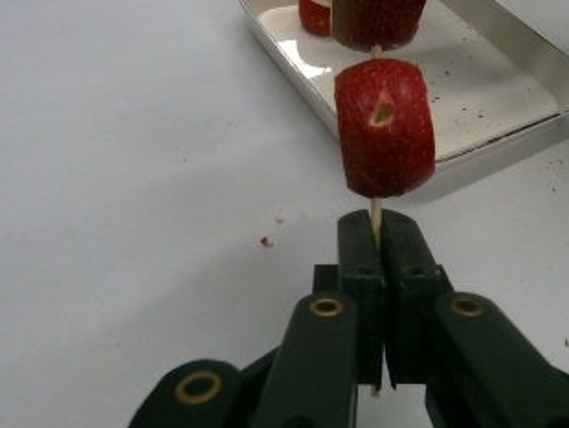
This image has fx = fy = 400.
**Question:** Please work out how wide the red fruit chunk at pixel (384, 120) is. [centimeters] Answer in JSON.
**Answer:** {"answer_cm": 2}

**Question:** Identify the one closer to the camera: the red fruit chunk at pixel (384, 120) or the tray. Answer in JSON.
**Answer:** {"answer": "red fruit chunk"}

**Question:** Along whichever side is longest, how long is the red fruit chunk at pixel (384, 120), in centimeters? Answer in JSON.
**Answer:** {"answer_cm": 3}

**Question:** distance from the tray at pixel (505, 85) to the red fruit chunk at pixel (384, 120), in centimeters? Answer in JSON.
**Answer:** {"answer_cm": 18}

